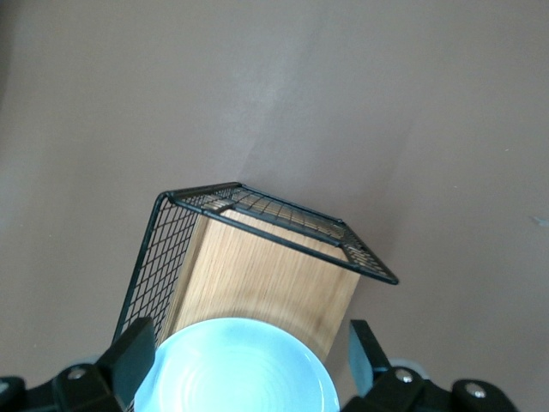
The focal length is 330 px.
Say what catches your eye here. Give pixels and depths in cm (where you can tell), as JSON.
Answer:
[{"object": "wood-topped wire rack", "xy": [257, 258]}, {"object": "light blue plate", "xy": [238, 366], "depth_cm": 30.4}]

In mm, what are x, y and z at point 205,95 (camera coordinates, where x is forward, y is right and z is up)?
(440, -95, 148)

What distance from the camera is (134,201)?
46.2cm

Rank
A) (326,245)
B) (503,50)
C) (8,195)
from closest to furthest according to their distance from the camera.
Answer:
1. (326,245)
2. (503,50)
3. (8,195)

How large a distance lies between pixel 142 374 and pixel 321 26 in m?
0.430

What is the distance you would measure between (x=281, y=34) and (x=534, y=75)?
0.323m

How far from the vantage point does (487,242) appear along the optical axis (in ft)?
1.448

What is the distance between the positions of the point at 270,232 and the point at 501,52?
1.245 ft

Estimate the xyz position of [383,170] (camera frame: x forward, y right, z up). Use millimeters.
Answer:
(438, 141, 49)

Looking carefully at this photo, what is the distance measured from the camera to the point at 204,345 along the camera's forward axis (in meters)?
0.303

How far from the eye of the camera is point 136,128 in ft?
1.478

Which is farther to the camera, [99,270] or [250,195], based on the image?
[99,270]

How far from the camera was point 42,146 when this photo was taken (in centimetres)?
46.1

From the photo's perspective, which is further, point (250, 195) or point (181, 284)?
point (250, 195)

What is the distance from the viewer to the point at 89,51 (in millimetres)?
442

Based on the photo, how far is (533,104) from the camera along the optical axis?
418 millimetres

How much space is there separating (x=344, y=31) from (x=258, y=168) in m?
0.207

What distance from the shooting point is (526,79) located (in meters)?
0.415
